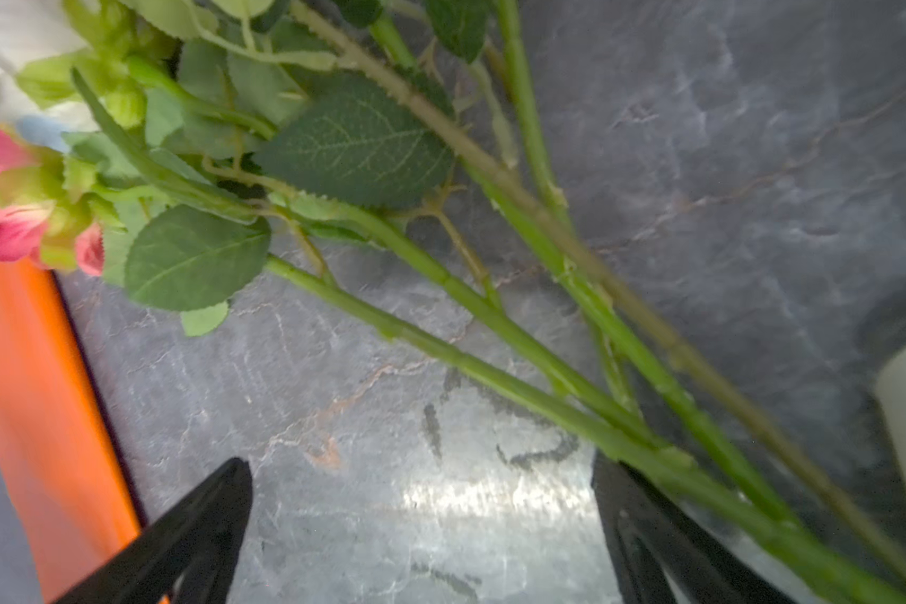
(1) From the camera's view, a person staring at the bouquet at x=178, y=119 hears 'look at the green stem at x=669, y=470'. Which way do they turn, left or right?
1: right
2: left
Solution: 1
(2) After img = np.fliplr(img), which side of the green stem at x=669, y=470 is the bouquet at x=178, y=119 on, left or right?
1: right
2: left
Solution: 1
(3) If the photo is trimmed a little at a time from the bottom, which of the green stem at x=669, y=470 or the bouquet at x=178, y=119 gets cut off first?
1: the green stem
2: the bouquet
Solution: 1
